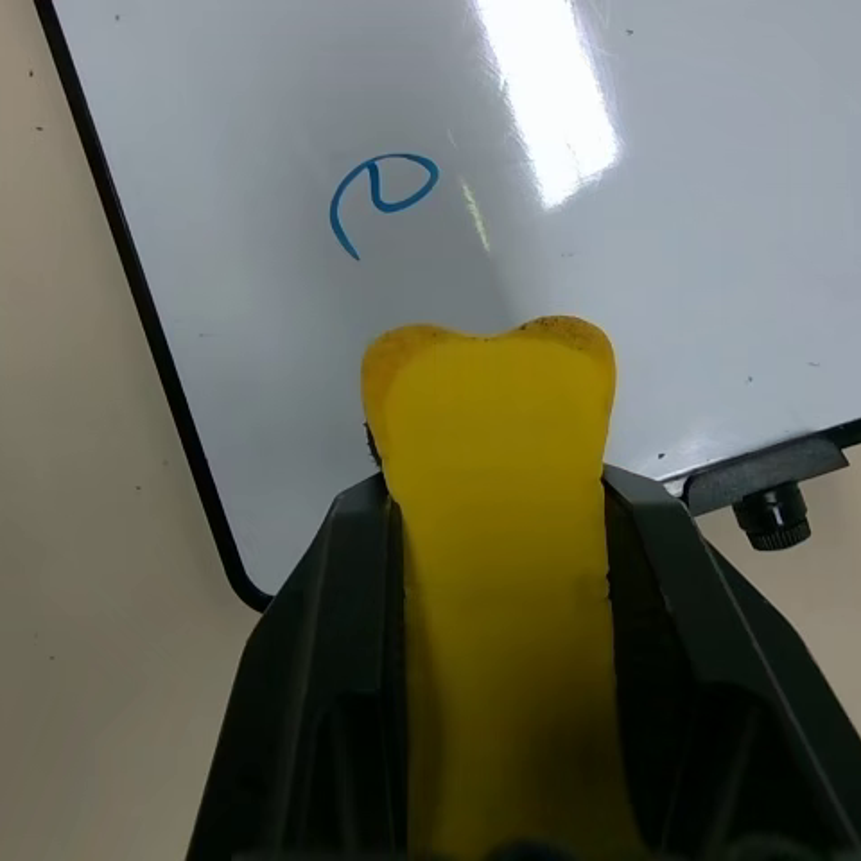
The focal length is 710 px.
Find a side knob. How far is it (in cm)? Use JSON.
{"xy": [777, 519], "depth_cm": 15.5}
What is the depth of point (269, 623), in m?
0.068
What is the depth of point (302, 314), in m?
0.171
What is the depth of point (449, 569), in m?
0.079
